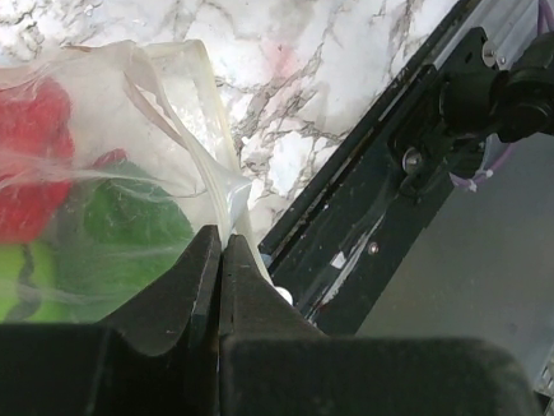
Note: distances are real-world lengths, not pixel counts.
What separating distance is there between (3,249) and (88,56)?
13.3cm

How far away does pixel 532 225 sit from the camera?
702mm

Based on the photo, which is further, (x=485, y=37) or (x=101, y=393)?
(x=485, y=37)

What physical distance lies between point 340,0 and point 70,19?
24.1cm

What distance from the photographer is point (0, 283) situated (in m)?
0.23

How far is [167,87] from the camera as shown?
339 millimetres

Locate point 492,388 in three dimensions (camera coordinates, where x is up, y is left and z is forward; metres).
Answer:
(-0.011, -0.013, 0.032)

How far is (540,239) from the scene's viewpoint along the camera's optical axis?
72.0 centimetres

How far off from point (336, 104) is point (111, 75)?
214mm

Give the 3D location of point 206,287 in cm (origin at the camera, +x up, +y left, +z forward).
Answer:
(-1.5, 1.4, 9.8)

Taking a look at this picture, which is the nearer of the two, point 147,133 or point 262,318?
point 262,318

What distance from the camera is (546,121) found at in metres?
0.43

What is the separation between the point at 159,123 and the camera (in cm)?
30.9

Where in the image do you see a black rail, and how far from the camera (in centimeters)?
[429, 165], 52.8 centimeters

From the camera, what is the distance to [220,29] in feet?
1.19

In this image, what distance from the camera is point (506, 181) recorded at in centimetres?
64.3

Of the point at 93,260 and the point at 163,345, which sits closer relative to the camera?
the point at 163,345

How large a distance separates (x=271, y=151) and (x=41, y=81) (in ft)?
0.62
